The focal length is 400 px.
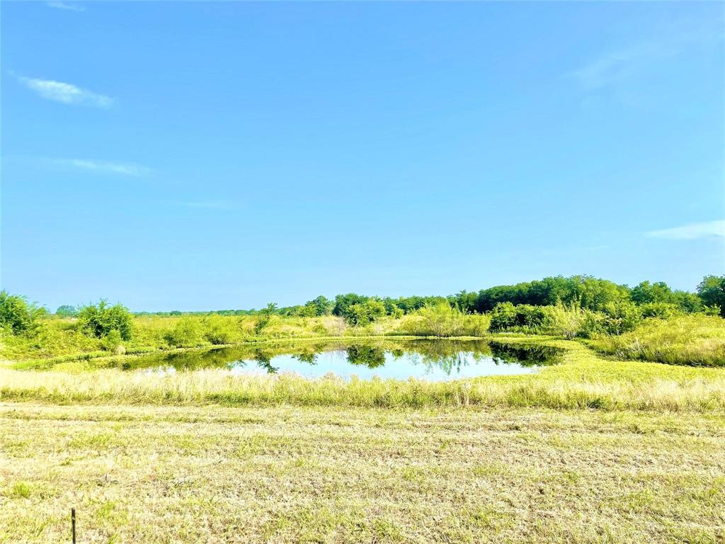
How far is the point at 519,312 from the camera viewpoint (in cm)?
4416

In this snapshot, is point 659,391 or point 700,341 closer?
point 659,391

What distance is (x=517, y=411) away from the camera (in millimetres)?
9102

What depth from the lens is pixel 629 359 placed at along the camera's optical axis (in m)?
20.6

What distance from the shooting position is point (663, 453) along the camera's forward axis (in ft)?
21.2

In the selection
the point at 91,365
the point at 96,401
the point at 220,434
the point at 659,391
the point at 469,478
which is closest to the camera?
the point at 469,478

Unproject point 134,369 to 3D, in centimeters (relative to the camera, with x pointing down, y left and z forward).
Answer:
(496, 1160, 2025)

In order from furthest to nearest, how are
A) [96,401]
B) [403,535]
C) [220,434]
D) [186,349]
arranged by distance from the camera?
[186,349] → [96,401] → [220,434] → [403,535]

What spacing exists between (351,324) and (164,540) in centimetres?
4468

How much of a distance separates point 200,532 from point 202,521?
0.20 m

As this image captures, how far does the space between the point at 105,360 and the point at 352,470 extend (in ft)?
76.6

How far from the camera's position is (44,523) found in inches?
185

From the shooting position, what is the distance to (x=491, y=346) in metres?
29.9

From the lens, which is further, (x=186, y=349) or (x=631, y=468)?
(x=186, y=349)

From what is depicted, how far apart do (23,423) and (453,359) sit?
19733 mm

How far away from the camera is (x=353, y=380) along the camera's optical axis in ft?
37.3

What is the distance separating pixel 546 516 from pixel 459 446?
2.24 meters

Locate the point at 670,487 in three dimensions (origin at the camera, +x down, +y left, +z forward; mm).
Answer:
(2902, -4151, 5348)

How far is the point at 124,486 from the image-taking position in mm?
5609

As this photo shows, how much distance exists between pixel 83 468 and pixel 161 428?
2.01 metres

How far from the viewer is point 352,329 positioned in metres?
43.6

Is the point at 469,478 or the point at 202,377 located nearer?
the point at 469,478

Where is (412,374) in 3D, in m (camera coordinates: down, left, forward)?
(4.83, -2.36, 18.75)
